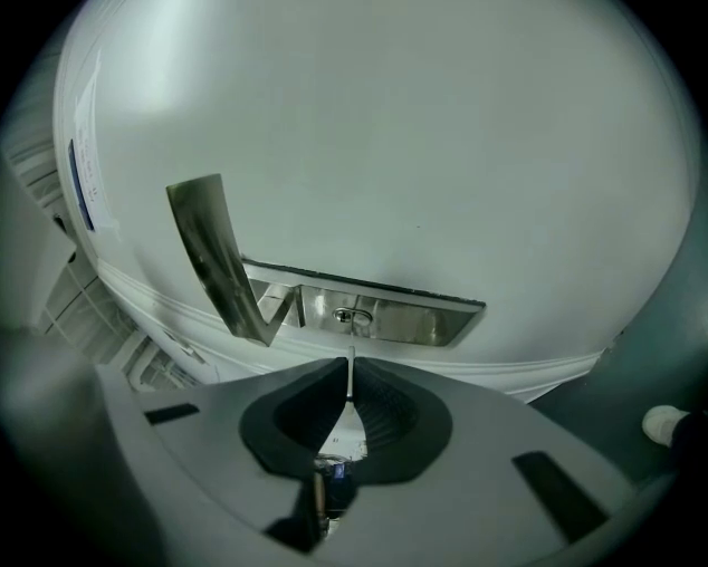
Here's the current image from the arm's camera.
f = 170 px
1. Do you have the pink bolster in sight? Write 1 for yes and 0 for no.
0
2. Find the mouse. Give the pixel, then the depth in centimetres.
I can't see the mouse here.
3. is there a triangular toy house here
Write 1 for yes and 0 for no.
0
4. Point to the lever.
[214, 260]
